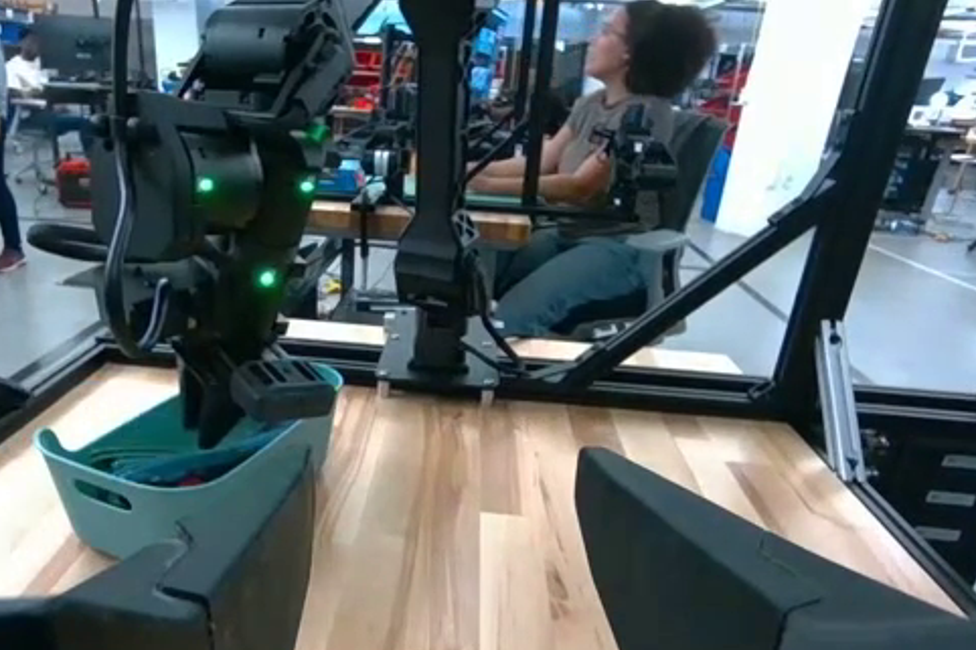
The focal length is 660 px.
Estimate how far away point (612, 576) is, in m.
0.092
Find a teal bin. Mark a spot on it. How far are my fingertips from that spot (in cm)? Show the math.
Where the fingertips would meet: pixel (464, 480), depth ≈ 11.0 cm
Teal bin: pixel (126, 513), depth ≈ 39.2 cm
Ahead = object depth − fingertip depth = 39.2 − 11.0 = 28.2 cm
Right of the fingertips ≈ -17.6 cm
Down from the fingertips ≈ 6.9 cm
Straight-line distance = √(ahead² + right² + down²) = √(28.2² + (-17.6)² + 6.9²) = 34.0 cm
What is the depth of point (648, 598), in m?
0.083
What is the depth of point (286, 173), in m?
0.331
